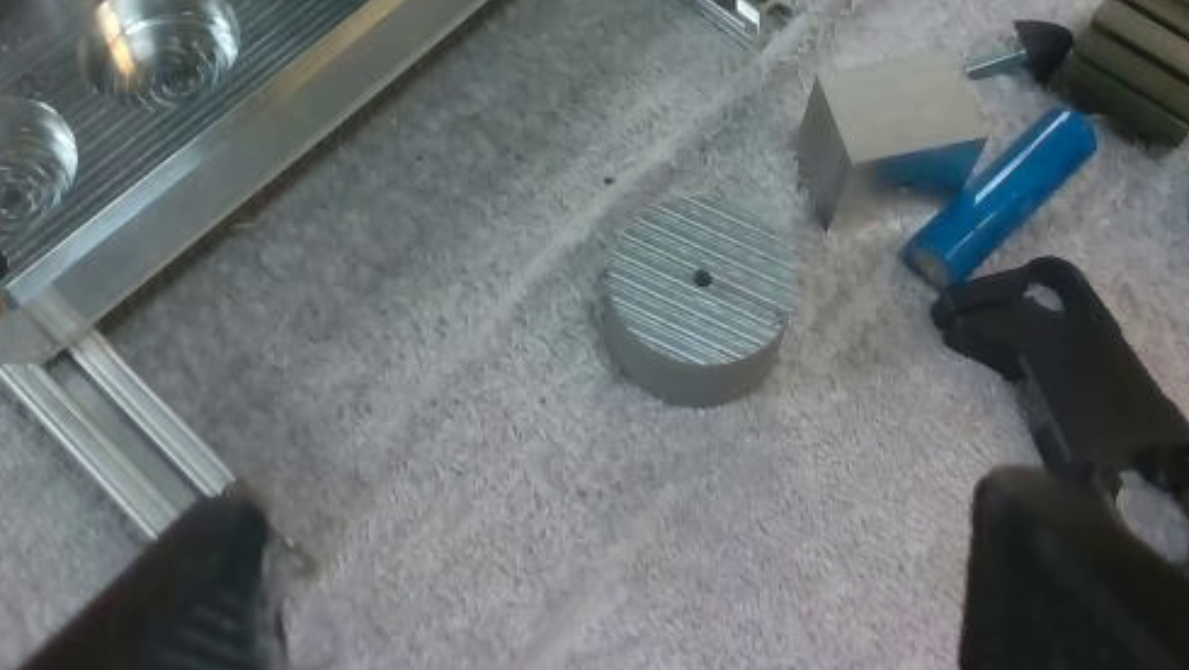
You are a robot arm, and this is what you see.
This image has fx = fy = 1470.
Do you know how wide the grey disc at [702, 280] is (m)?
0.047
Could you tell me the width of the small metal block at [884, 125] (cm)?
3.4
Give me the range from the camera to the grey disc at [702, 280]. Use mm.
386
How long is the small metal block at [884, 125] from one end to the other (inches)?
2.1
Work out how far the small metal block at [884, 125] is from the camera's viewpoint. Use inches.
15.7
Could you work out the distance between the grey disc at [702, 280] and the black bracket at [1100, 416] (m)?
0.108
